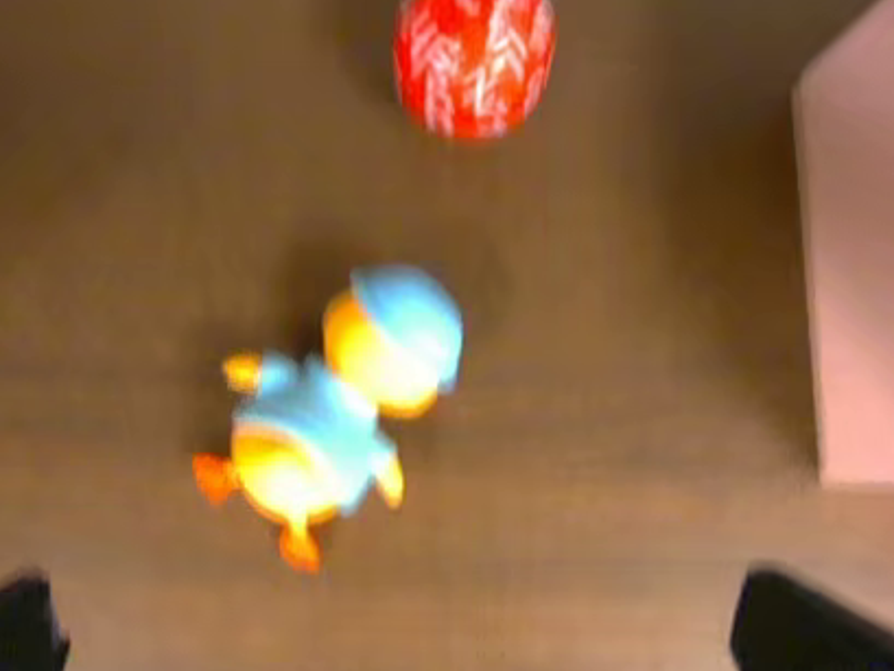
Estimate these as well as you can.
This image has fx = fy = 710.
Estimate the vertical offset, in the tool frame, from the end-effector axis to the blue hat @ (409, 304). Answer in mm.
down 27
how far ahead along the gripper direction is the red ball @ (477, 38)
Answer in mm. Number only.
229
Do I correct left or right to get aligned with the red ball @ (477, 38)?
right
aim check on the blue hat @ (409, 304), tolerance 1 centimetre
Nope.
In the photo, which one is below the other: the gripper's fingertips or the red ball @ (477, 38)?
The gripper's fingertips.
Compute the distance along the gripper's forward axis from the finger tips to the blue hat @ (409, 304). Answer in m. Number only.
0.177
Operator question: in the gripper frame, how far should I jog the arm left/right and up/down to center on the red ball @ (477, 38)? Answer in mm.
right 28 / up 63
